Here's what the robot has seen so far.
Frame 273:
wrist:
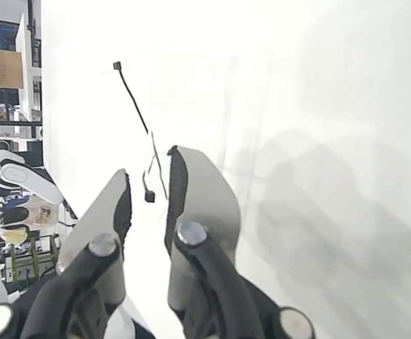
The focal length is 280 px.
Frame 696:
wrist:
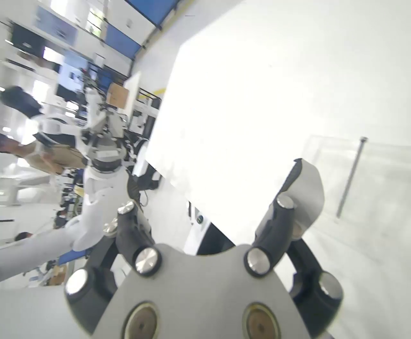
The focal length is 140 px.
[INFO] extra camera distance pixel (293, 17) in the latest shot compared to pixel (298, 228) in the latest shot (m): 0.216
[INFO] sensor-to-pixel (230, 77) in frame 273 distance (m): 0.148
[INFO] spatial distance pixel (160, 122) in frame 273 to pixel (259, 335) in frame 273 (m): 0.177
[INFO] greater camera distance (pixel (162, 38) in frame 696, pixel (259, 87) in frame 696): pixel (162, 38) in frame 696
